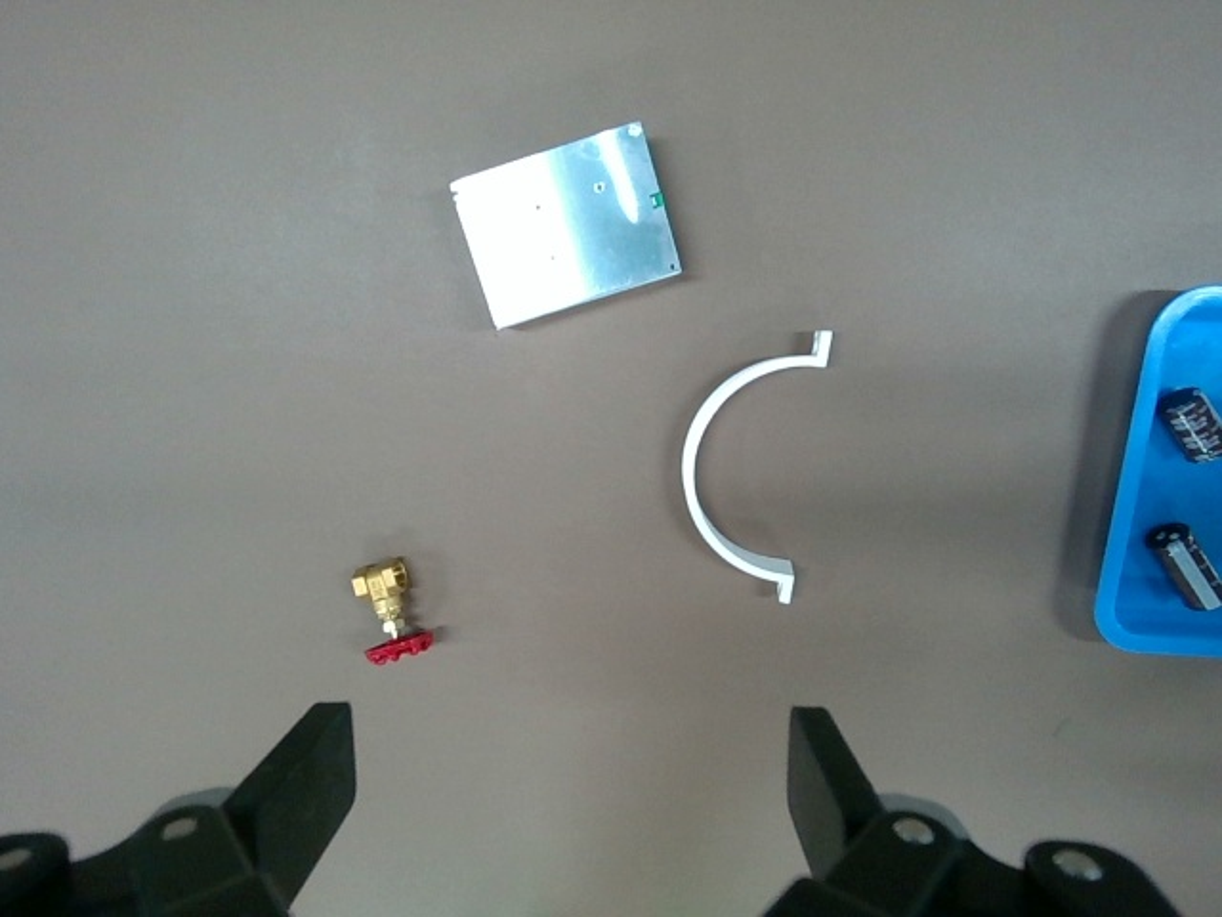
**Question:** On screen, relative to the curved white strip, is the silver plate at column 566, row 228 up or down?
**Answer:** up

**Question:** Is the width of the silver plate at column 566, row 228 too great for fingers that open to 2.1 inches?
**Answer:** yes

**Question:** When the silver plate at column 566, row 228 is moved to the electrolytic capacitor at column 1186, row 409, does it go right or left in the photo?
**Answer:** right

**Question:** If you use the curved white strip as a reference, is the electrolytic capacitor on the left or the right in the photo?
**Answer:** right

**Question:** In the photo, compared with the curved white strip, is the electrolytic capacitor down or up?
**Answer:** up

